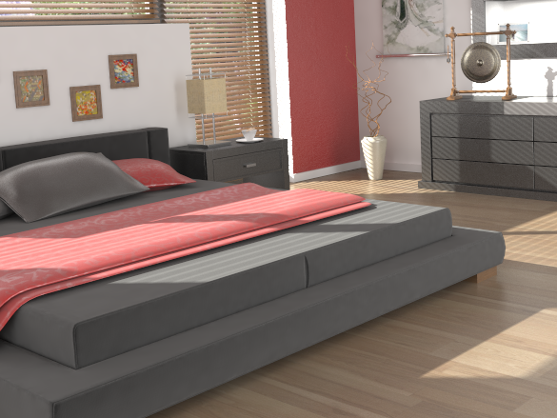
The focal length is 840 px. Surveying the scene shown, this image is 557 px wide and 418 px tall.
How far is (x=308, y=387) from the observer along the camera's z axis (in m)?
2.60

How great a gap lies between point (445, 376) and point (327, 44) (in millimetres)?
4273

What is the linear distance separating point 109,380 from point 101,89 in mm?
3022

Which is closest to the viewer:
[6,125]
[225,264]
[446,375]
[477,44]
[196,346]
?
[196,346]

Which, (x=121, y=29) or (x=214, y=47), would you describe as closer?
(x=121, y=29)

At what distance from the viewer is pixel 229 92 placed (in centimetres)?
608

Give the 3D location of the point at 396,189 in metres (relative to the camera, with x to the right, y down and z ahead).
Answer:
(0.82, -0.13, 5.82)

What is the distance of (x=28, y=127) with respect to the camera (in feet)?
15.3

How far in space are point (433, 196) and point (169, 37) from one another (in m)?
1.99

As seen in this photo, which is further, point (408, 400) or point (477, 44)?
point (477, 44)

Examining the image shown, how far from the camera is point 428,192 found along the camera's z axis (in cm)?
565

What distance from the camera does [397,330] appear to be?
3045mm

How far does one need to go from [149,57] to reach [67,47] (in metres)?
0.57

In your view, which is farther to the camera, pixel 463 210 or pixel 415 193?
pixel 415 193

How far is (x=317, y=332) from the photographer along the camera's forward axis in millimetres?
2808

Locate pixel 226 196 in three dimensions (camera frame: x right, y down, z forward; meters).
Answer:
(-0.24, -0.06, 3.97)

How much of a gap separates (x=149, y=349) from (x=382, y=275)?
3.21 ft

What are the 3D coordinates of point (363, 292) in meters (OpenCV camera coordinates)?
(0.30, 0.29, 2.97)

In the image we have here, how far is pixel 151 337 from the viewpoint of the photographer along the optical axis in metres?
2.52

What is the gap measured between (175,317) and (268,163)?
9.57 feet

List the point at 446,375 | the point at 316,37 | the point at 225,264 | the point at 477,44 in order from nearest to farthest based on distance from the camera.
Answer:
the point at 446,375
the point at 225,264
the point at 477,44
the point at 316,37

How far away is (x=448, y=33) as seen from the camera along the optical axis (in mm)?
6112

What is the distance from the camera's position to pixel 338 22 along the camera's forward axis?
259 inches
